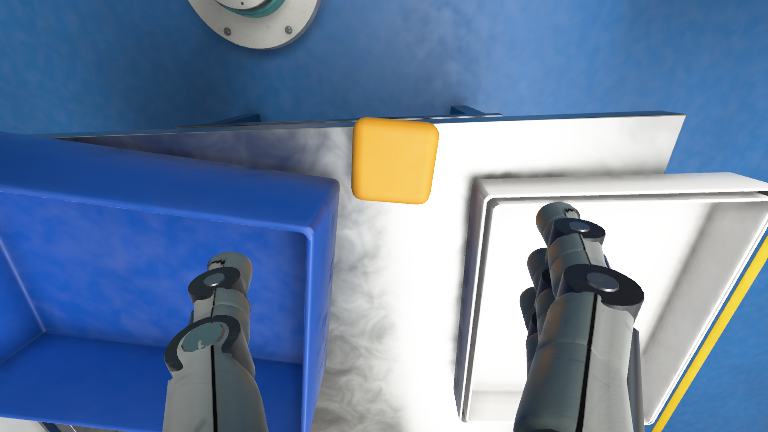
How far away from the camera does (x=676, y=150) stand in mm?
1191

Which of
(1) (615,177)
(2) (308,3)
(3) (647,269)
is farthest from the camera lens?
(2) (308,3)

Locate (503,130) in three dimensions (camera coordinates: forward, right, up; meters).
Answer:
(0.353, 0.143, 0.103)

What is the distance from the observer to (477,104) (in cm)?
114.1

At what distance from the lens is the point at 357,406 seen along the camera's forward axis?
58.9 cm

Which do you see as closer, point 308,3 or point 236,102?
point 308,3

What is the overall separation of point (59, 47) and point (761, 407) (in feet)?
13.431

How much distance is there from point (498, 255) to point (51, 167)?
1.712 ft

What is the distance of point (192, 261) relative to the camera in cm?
44.0

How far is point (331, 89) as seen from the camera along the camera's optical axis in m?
1.134

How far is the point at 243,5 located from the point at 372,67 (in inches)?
17.52

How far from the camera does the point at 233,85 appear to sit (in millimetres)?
1139

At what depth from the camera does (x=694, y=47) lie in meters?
1.038

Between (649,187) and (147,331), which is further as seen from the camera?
(147,331)

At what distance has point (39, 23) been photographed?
42.14 inches

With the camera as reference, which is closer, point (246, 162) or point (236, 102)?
point (246, 162)

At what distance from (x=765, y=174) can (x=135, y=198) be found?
6.728 ft

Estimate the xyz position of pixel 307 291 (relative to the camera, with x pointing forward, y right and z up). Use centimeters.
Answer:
(28.9, -7.5, -7.4)

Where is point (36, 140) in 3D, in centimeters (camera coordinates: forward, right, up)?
(35.6, -42.0, 9.1)

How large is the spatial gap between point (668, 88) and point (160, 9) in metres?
1.869

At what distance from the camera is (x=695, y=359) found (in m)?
1.680

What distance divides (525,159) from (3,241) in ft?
2.460

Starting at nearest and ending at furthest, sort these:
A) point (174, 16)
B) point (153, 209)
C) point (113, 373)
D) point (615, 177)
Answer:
1. point (153, 209)
2. point (615, 177)
3. point (113, 373)
4. point (174, 16)
